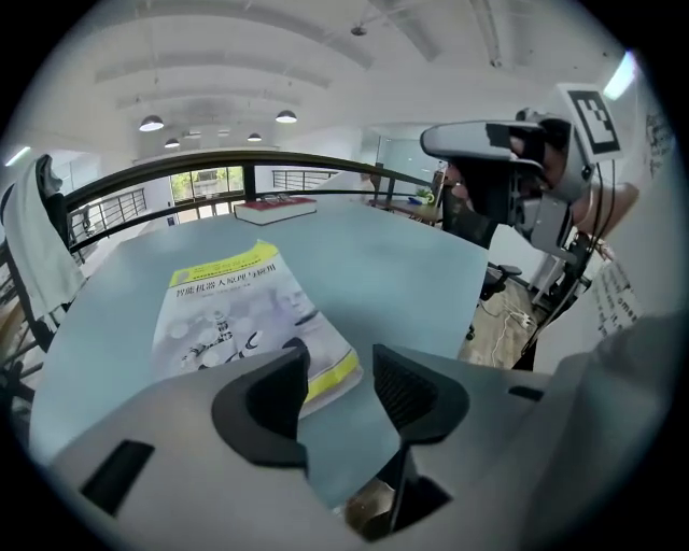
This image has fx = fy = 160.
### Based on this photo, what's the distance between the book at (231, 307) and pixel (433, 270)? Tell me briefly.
14.1 in or so.

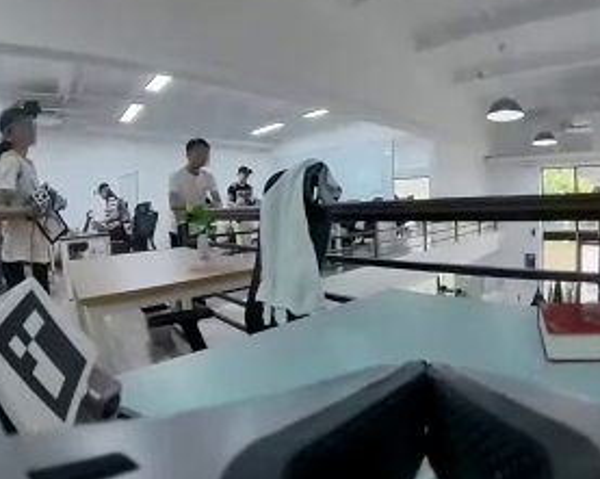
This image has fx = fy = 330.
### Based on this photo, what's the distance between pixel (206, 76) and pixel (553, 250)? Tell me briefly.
267.5 in or so.

